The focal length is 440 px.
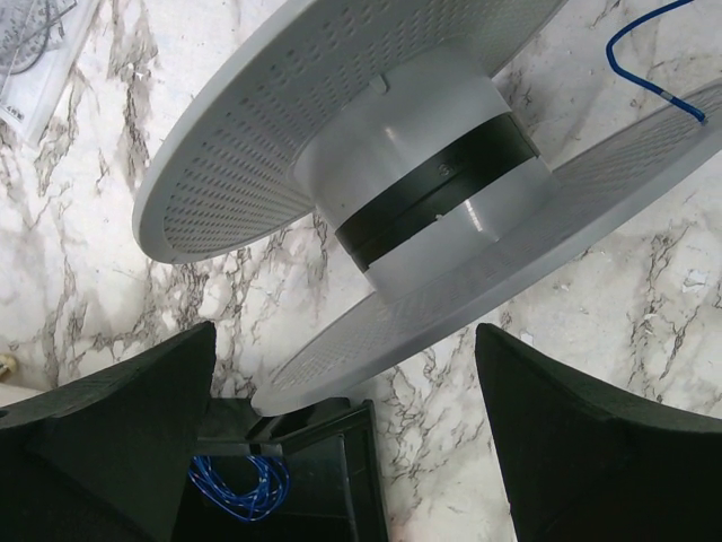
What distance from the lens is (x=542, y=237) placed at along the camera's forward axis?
0.316 ft

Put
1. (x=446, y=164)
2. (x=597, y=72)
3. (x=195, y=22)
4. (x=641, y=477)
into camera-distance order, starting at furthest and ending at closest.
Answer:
(x=195, y=22), (x=597, y=72), (x=446, y=164), (x=641, y=477)

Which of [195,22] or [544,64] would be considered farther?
[195,22]

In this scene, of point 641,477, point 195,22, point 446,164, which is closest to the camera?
point 641,477

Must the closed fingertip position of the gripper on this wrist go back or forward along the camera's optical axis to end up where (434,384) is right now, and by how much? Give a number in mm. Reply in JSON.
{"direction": "forward", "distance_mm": 150}

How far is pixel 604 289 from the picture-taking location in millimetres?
259

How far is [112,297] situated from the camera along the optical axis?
0.36 m

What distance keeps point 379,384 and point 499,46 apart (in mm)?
218

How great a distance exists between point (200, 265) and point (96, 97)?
145mm

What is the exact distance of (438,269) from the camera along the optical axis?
0.465 ft

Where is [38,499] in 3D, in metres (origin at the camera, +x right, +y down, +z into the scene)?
(-0.050, 0.034, 0.068)

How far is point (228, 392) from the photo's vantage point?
1.136 ft

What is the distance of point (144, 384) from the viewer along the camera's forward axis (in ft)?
0.33

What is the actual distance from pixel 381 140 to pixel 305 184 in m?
0.04

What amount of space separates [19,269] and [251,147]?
1.227 feet

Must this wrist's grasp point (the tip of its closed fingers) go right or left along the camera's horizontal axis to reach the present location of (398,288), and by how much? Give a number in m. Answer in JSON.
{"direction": "right", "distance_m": 0.018}

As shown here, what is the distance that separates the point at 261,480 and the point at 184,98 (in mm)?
283

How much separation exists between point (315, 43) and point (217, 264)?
256mm

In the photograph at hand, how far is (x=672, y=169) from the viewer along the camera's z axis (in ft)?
0.27

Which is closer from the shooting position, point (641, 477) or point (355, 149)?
point (641, 477)

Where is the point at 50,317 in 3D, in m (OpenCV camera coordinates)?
(-0.274, 0.036, 0.380)

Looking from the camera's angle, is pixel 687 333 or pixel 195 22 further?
pixel 195 22

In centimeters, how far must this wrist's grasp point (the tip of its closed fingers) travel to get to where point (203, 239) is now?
6.5

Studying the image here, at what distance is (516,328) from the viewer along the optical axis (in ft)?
0.91

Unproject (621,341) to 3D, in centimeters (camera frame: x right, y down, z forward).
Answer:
(15.3, 3.9, 26.2)

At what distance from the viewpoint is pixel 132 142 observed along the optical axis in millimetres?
322

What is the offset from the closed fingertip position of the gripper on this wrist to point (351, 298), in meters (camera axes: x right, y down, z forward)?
(-0.002, -0.004, 0.153)
